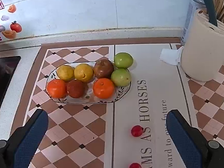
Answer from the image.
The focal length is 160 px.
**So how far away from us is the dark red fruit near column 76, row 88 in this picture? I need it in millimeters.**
453

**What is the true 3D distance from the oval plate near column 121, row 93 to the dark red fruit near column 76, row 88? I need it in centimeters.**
13

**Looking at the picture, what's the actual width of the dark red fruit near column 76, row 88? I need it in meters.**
0.06

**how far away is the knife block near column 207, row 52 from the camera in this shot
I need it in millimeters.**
389

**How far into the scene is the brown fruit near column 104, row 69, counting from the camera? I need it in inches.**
19

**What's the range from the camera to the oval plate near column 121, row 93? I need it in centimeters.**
47

